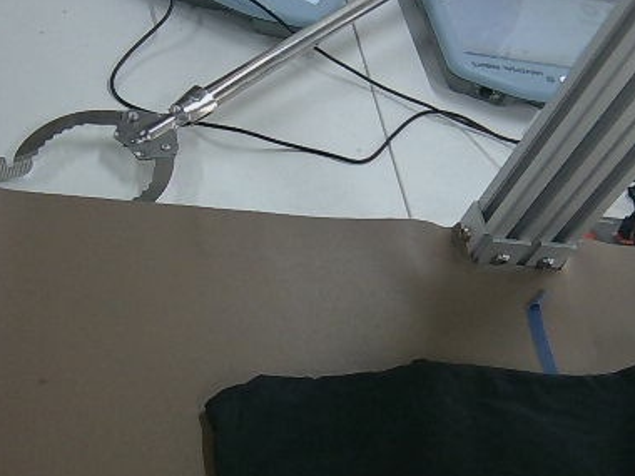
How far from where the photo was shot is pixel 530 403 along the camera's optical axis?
0.422 m

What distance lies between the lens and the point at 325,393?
0.383 meters

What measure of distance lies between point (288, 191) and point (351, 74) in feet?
0.594

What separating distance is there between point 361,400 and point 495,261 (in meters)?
0.144

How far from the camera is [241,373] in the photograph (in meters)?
0.384

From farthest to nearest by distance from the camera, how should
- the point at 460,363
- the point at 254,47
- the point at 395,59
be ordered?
1. the point at 395,59
2. the point at 254,47
3. the point at 460,363

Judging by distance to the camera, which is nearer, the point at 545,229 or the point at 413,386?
the point at 413,386

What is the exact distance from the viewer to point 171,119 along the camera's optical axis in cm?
59.7

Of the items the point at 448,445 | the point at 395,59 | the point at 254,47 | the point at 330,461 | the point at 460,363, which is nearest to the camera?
the point at 330,461

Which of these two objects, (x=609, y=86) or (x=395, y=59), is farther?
(x=395, y=59)

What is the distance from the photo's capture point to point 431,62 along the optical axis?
0.808m

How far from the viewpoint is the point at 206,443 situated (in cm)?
35.3

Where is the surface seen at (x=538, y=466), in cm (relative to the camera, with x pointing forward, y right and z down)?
(39.7, 11.3, 11.7)

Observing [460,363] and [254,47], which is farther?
[254,47]

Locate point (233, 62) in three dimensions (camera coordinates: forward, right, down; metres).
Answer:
(0.713, -0.077, -0.159)

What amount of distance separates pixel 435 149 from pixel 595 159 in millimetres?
306

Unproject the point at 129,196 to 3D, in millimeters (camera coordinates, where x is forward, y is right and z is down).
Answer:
(574, -140, -31)

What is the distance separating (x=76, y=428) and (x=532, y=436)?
0.231 metres

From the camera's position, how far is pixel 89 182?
569mm

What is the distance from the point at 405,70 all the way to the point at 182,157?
27.7 cm

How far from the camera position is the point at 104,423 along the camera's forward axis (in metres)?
0.344

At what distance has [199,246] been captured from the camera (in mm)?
427

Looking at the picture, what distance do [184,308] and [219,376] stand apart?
0.043 meters
